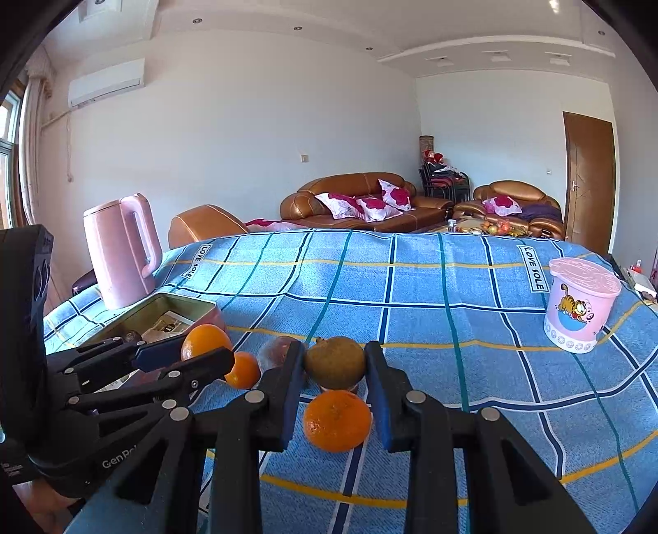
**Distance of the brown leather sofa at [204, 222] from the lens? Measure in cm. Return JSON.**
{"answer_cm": 119.1}

